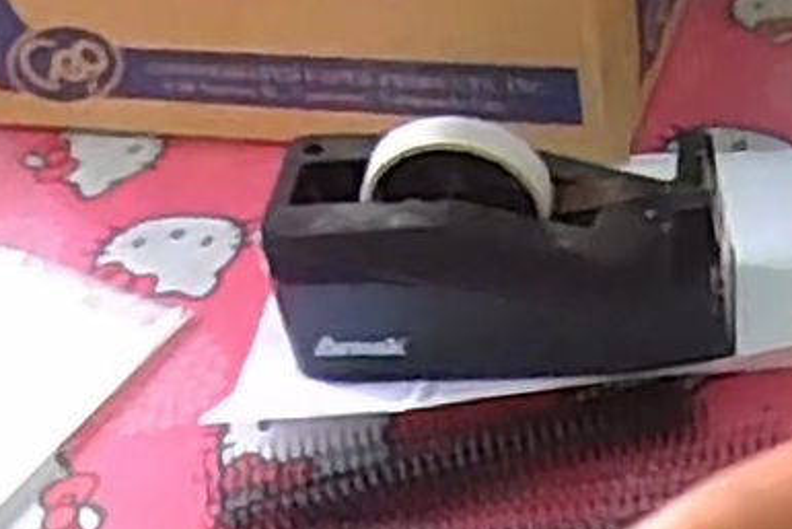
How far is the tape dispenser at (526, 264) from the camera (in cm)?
62.8
